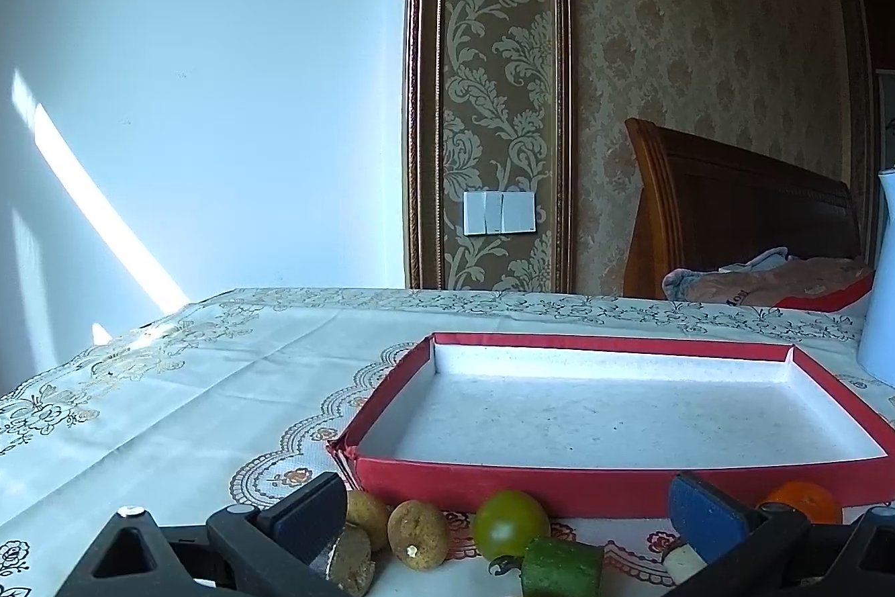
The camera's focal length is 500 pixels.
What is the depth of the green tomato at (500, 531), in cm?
21.7
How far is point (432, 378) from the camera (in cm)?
40.3
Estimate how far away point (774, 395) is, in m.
0.370
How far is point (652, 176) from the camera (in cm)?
121.5
